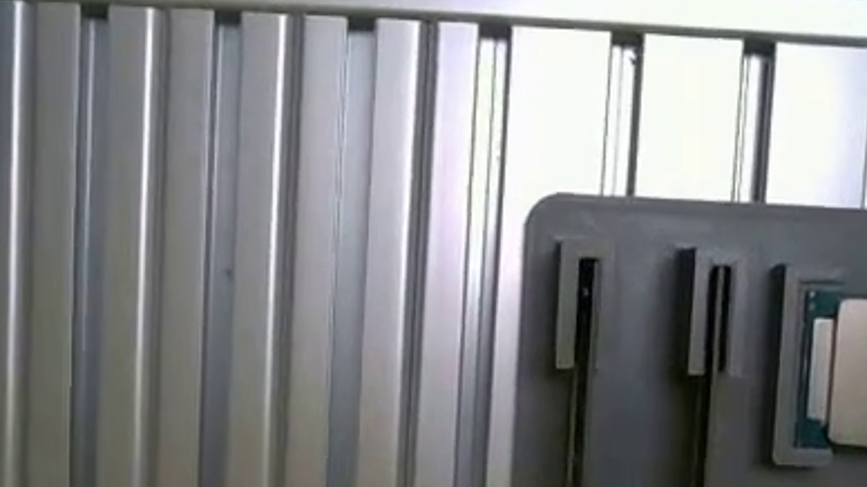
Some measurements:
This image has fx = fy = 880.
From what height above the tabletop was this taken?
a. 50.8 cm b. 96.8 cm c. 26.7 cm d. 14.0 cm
c
